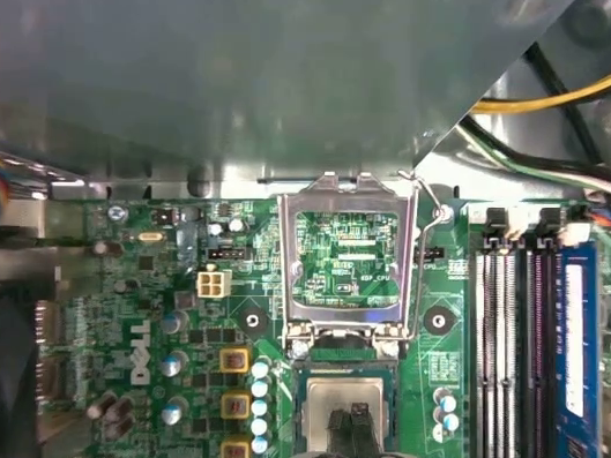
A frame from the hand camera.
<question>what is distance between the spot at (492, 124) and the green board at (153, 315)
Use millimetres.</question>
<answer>164 mm</answer>
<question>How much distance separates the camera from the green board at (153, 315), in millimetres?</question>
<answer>189 mm</answer>
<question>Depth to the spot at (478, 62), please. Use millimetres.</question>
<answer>75 mm</answer>
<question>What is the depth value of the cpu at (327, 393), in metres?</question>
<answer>0.176 m</answer>
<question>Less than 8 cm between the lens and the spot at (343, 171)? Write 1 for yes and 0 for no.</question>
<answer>0</answer>
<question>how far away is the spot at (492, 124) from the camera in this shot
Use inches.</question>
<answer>7.6 in</answer>
